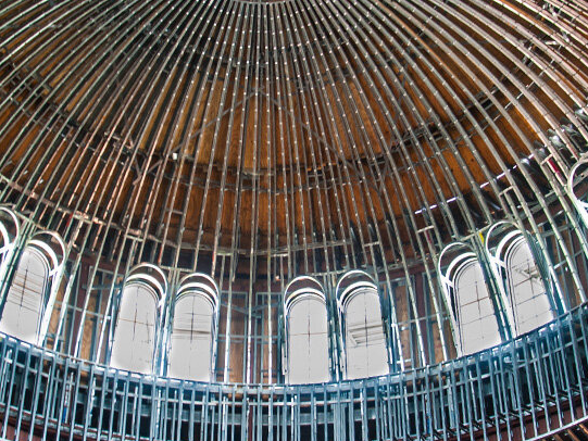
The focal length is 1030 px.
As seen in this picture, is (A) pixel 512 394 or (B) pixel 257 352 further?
(B) pixel 257 352

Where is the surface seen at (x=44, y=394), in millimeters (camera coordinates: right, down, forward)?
(-4527, 3159, 18568)

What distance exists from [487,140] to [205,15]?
5990 millimetres

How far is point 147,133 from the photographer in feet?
71.7

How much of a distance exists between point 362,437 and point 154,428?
387cm

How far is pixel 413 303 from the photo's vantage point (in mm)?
20997

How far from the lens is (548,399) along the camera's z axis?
56.5 feet

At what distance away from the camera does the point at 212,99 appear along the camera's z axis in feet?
71.5

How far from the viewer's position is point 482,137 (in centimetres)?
2036

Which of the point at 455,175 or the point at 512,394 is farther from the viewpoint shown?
the point at 455,175

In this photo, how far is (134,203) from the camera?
847 inches

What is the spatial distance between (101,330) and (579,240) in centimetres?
952

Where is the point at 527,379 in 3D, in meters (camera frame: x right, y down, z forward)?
(3.97, 2.71, 17.67)

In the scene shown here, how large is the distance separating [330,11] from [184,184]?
515 centimetres

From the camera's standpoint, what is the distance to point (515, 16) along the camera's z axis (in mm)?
19308

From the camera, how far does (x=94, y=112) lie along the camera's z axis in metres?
21.0

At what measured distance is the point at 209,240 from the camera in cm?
2282

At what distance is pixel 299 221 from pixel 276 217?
1.68ft

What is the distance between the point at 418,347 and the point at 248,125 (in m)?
5.88

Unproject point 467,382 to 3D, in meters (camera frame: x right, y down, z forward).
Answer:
(3.09, 2.89, 18.43)
